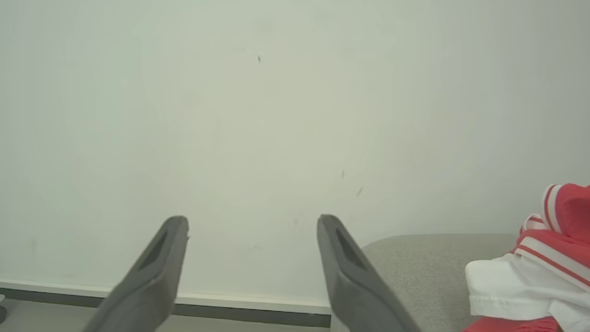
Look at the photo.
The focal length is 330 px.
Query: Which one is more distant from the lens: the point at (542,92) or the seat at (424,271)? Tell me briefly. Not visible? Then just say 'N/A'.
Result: The point at (542,92) sits farther back.
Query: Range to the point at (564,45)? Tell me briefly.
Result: Approximately 532 millimetres.
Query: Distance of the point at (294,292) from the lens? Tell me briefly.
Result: Close to 711 millimetres.
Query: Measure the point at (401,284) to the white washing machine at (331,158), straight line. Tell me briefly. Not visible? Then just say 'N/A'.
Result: N/A
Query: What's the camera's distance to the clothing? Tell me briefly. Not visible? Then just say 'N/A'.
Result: Estimated at 230 millimetres.
